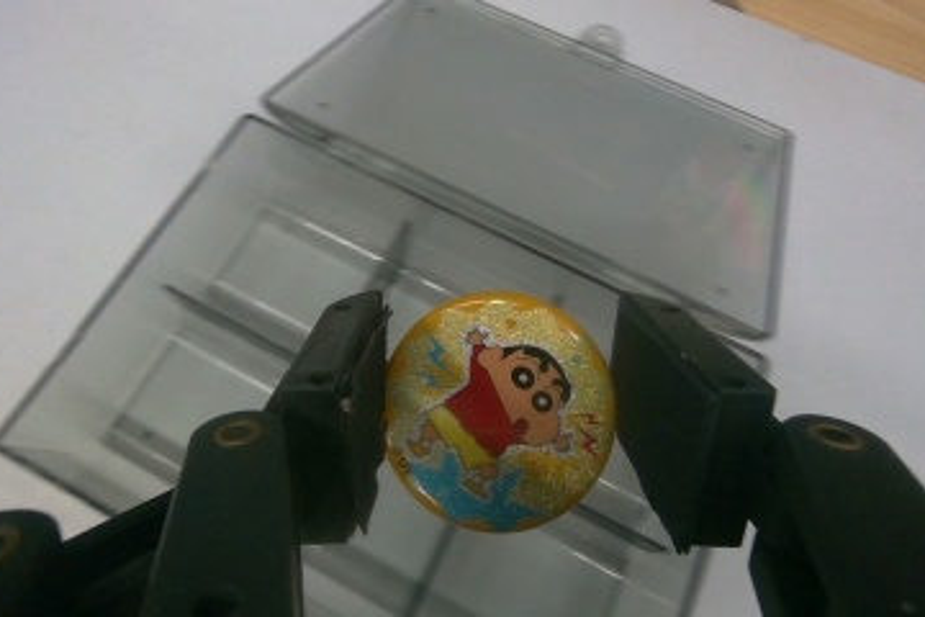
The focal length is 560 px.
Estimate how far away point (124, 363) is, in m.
0.200
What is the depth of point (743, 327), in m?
0.177
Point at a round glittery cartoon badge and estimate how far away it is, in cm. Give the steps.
Pixel: (499, 412)
Edge pixels: (499, 294), (499, 530)
Apparent span = 530 - 294 = 236 px
Actual span ~ 3.6 cm
Depth = focal length * actual span / apparent span = 560 * 3.6 / 236 = 8.5 cm
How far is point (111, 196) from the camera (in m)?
0.222
